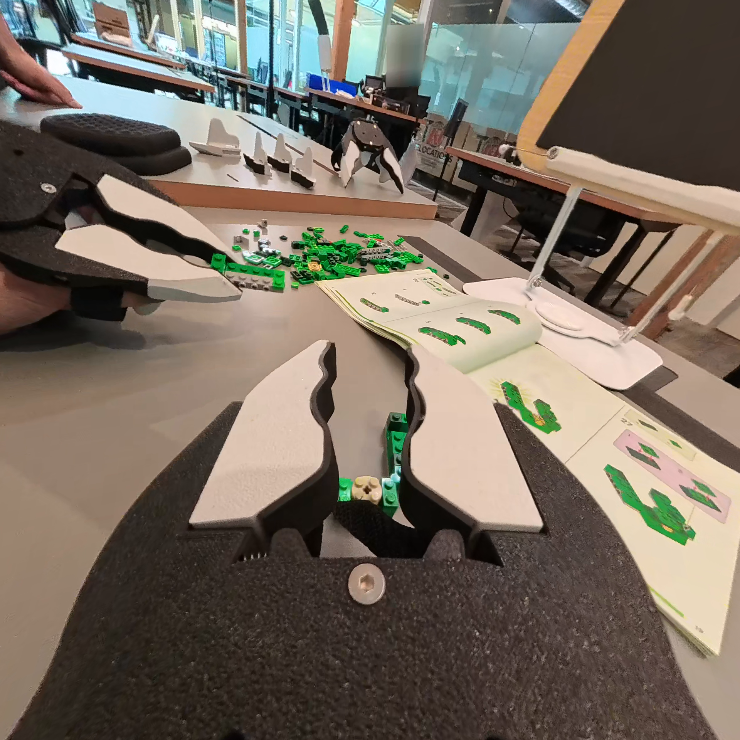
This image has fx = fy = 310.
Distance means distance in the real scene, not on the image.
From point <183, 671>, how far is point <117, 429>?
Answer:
Just about 17.9 centimetres.
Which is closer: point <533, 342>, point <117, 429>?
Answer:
Should be point <117, 429>.
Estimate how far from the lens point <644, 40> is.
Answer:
About 29.7 centimetres from the camera.
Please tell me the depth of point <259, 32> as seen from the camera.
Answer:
Around 479.2 centimetres.
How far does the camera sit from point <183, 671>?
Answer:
Depth: 4.1 centimetres.
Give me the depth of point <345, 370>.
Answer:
Approximately 25.4 centimetres.
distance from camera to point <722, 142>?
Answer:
That's 25.8 centimetres.
